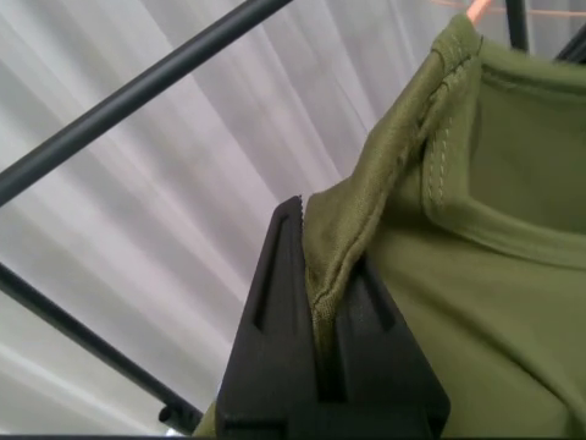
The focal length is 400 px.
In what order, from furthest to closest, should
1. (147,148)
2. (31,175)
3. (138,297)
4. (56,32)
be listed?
(138,297) → (147,148) → (56,32) → (31,175)

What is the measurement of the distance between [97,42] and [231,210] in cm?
55.8

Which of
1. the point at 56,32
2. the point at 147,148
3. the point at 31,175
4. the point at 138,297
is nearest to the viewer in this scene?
the point at 31,175

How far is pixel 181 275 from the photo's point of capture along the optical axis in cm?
120.3

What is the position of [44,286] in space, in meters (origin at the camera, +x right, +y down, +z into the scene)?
(-0.647, 0.174, 0.992)

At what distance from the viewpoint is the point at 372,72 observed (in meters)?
1.21

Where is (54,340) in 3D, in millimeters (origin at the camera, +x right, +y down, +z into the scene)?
(-680, 343, 1085)

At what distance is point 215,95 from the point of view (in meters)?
1.03

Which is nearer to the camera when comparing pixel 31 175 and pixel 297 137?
pixel 31 175

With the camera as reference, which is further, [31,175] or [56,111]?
[56,111]

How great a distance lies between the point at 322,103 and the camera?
3.836 ft

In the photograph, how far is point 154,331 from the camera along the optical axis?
1.25 m

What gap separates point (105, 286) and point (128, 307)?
4.10 inches

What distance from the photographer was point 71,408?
4.043 ft

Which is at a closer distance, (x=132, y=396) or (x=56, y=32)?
(x=56, y=32)

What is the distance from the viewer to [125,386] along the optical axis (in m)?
1.27

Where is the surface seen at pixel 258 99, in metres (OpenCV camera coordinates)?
(-0.097, -0.329, 1.083)

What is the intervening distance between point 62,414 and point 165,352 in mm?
372

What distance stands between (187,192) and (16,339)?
2.052ft

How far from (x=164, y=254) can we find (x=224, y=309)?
307 millimetres

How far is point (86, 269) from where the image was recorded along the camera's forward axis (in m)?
1.06

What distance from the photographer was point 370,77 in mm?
1211

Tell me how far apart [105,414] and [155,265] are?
23.30 inches
